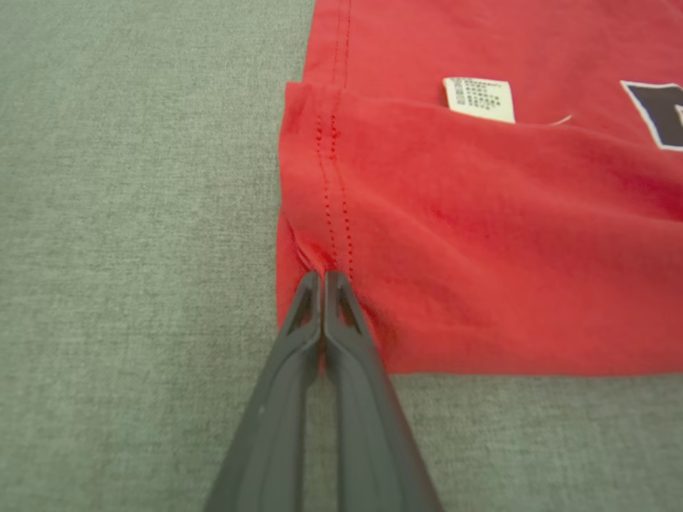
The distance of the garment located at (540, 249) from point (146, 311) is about 12.0 cm.
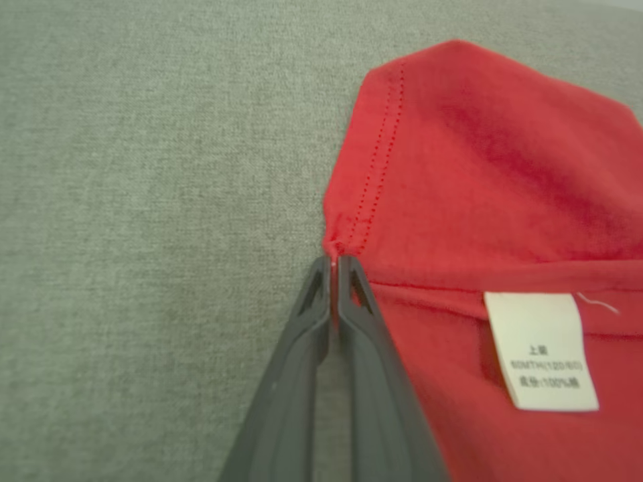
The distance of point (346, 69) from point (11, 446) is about 15.7 cm.
